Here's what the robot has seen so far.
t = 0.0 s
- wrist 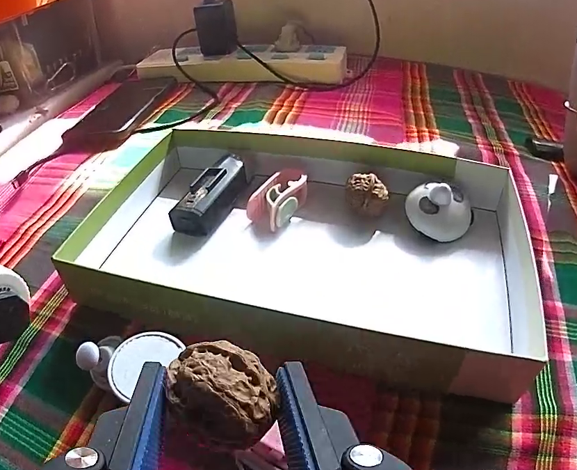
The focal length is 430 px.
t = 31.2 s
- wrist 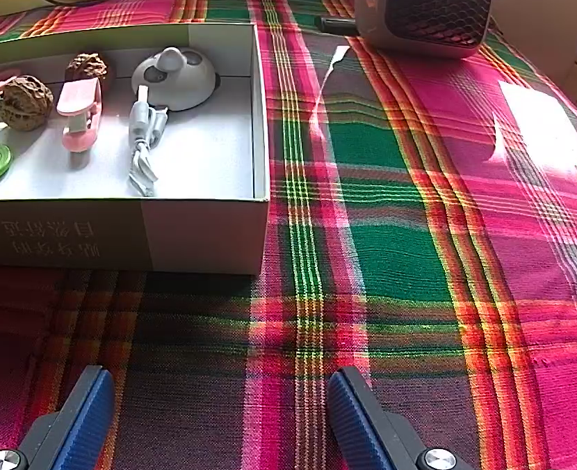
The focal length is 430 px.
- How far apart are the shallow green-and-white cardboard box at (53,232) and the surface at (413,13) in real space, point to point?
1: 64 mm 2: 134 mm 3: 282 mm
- 3
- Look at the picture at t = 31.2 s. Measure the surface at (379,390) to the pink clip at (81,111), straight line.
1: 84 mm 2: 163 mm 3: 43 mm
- 2
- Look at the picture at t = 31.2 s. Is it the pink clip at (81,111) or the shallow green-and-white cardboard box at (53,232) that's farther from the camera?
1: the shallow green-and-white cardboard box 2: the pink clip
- 2
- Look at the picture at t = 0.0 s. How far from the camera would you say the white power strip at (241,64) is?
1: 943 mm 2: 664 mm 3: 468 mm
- 3
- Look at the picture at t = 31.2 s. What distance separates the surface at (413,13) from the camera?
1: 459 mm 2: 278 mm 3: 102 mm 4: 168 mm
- 2
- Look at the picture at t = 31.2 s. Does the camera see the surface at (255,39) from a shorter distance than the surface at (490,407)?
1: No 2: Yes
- 1
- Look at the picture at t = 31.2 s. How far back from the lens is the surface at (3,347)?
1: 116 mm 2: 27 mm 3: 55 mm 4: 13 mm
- 1
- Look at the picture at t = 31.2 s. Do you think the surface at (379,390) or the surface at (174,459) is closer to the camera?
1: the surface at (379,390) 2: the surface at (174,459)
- 2
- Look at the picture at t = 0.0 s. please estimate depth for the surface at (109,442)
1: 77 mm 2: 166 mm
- 1
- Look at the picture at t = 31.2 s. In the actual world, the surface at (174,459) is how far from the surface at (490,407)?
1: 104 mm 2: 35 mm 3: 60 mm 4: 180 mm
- 1
